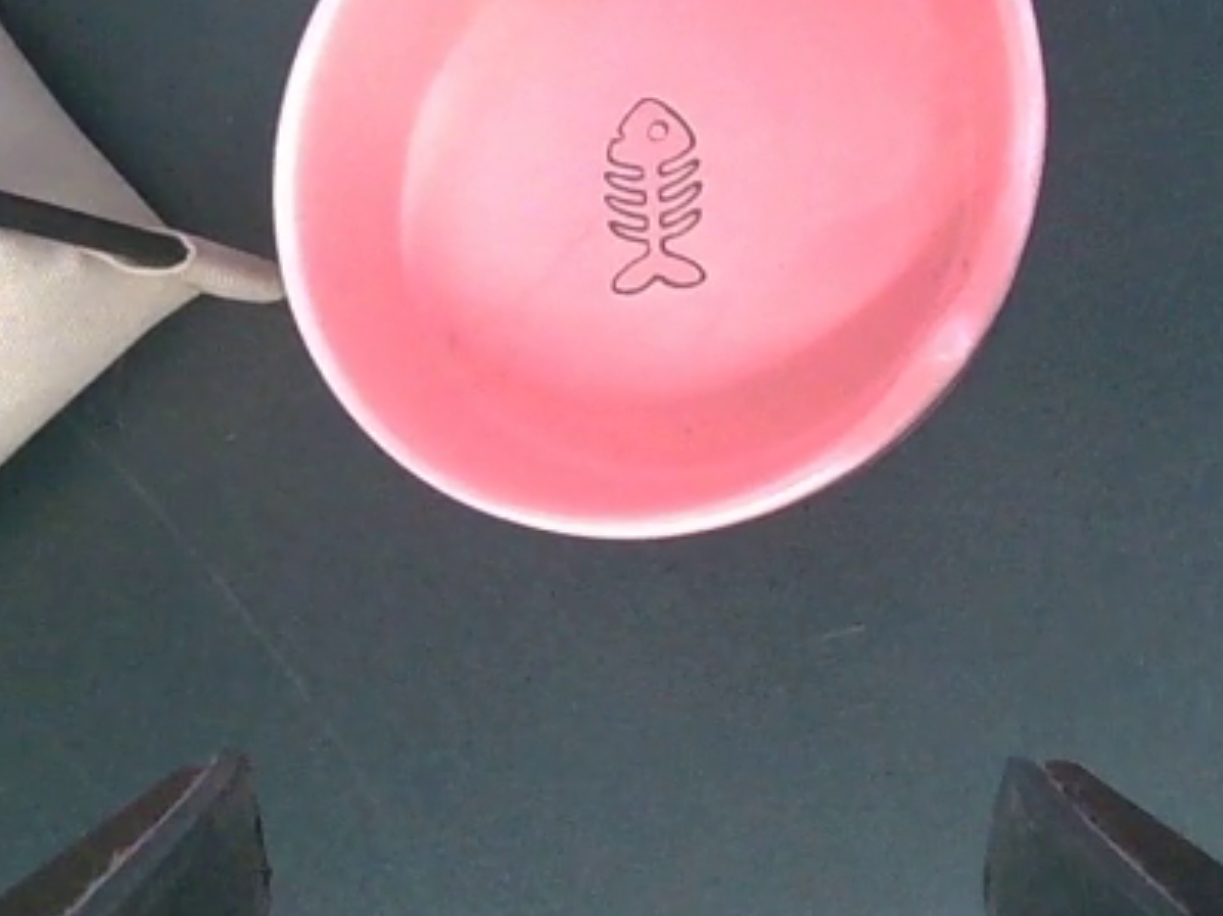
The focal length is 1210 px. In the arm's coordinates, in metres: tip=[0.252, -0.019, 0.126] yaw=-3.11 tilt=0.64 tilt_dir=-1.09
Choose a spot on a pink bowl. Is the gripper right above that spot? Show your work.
Pink bowl: pixel (660, 130)
Where the gripper would land: (836, 680)
Gap right in the picture ≈ -0.028 m
Gap up in the picture ≈ 0.099 m
Picture right, in the arm's axes = (cos(yaw), sin(yaw)) = (cos(-3.11), sin(-3.11)) = (-1.000, -0.032)
Picture up, in the arm's axes = (-sin(yaw), cos(yaw)) = (0.032, -1.000)
Move = gap right × picture right + gap up × picture up = -0.028 × (-1.000, -0.032) + 0.099 × (0.032, -1.000) = (0.031, -0.098) m
Goal = tip + move = (0.252, -0.019) + (0.031, -0.098) = (0.283, -0.117) m
Length of the move = √(0.031² + (-0.098)²) = 0.103 m
Lined up (within 0.02 m)? 0.103 ≥ 0.02, so no
